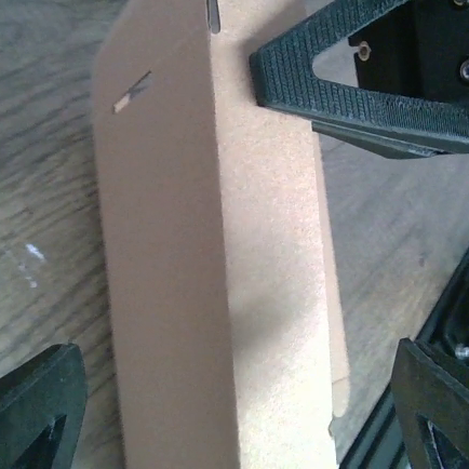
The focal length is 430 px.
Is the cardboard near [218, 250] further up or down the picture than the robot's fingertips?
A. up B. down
A. up
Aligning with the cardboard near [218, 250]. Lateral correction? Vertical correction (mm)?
5 mm left, then 17 mm up
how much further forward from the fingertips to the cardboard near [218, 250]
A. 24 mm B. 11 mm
A. 24 mm
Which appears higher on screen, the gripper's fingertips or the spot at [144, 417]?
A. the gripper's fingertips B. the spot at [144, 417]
A. the gripper's fingertips
